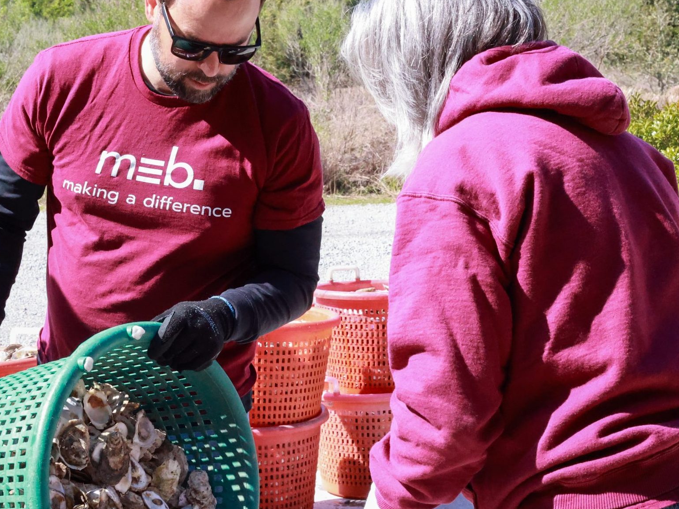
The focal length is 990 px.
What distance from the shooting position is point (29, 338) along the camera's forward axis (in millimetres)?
7339

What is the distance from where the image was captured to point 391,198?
14.8 meters

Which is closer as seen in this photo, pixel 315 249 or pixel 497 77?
pixel 497 77

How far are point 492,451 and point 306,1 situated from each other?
2747 centimetres

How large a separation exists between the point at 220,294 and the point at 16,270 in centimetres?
61

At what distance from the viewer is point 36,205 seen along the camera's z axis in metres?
2.66

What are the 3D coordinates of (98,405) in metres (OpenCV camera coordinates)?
(-0.55, 0.35, 2.28)

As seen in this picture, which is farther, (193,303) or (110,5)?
(110,5)

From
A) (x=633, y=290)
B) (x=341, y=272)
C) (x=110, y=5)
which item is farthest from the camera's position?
(x=110, y=5)

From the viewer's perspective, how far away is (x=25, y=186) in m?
2.56

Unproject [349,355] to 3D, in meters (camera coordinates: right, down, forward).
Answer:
(0.05, 0.45, 4.39)

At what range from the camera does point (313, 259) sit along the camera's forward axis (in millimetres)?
2621

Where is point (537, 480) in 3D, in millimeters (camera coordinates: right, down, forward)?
(317, 361, 1561)

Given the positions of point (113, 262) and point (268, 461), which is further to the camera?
point (268, 461)

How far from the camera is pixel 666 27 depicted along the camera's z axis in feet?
105

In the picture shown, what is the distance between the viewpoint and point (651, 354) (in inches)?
60.2

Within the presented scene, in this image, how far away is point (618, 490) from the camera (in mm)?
1539

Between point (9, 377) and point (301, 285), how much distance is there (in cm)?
76

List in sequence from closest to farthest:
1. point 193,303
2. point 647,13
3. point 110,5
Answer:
point 193,303
point 110,5
point 647,13

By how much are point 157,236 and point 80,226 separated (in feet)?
0.70

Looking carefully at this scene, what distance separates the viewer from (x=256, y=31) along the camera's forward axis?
252 centimetres

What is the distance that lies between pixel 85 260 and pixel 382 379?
7.05 feet

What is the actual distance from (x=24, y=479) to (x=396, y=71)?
102 centimetres
